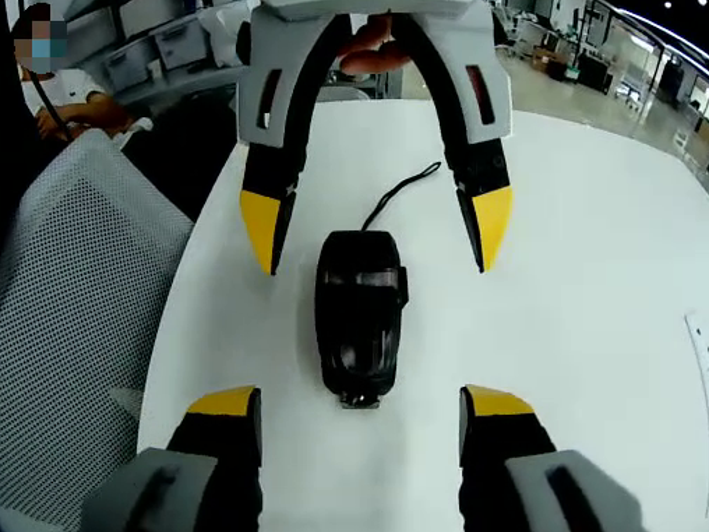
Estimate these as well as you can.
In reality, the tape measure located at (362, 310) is 4.6 centimetres wide.
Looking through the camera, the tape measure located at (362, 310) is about 14.1 centimetres away.
